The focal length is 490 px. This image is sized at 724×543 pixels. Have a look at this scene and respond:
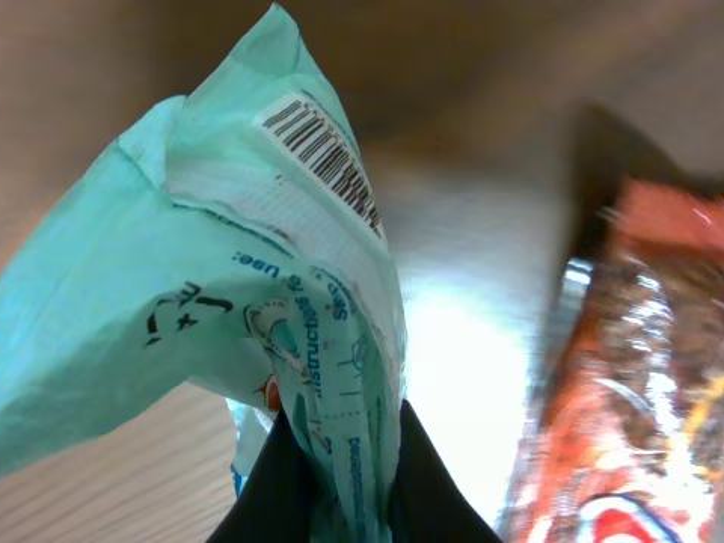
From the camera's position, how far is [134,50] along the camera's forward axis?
0.355ft

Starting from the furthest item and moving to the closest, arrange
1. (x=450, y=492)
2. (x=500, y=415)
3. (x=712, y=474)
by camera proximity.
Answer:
(x=500, y=415) > (x=712, y=474) > (x=450, y=492)

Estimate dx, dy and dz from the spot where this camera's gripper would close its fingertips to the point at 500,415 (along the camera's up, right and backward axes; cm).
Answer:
(-0.6, 4.4, -4.4)

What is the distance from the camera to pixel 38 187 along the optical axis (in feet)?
0.39

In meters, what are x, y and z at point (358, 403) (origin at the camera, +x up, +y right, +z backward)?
(-0.019, -0.001, -0.070)

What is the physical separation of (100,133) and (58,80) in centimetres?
1.5

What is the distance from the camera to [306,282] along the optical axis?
0.07 metres

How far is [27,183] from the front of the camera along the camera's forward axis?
0.390 ft

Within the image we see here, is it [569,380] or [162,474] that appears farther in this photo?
[162,474]

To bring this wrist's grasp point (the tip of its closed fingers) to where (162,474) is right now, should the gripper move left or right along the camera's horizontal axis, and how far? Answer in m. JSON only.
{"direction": "left", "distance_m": 0.057}

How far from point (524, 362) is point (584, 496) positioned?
0.120 ft

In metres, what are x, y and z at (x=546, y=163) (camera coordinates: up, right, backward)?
(0.025, 0.043, -0.115)

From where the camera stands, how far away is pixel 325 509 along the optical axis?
7.2 cm

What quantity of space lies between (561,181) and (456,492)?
0.08m

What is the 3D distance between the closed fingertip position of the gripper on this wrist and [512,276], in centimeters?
6.2

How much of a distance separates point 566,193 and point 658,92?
0.03 meters

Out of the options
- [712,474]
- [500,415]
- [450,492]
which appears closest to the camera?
[450,492]

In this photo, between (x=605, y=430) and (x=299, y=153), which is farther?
(x=605, y=430)

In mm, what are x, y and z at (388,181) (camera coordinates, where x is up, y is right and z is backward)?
(21, 6, -117)

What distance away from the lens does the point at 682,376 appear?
0.357ft

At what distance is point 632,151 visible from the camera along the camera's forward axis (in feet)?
0.37

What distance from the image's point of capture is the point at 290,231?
0.239 ft

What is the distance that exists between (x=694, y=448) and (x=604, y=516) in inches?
1.17

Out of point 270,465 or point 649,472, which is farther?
point 649,472

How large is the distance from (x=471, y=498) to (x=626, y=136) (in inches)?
4.27

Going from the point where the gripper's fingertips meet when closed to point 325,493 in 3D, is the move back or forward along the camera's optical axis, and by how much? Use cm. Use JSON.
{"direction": "back", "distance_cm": 2.3}

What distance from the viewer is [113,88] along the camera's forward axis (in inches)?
4.37
